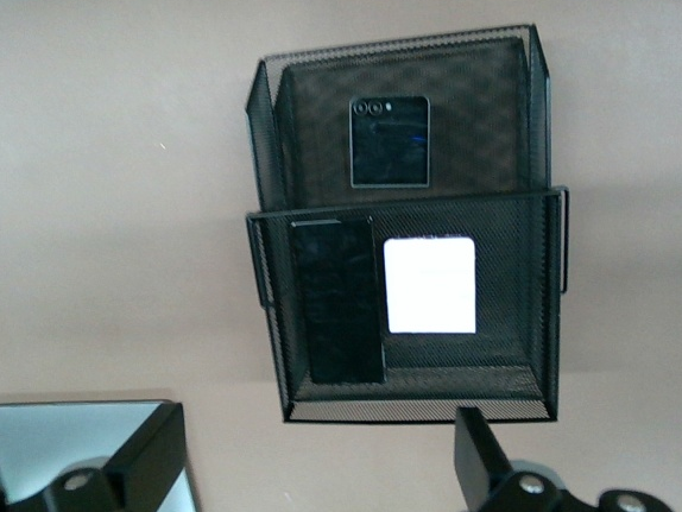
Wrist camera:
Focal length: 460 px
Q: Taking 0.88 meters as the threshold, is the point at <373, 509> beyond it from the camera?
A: no
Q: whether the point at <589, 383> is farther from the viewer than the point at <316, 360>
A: yes
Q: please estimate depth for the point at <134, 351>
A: 0.628 meters
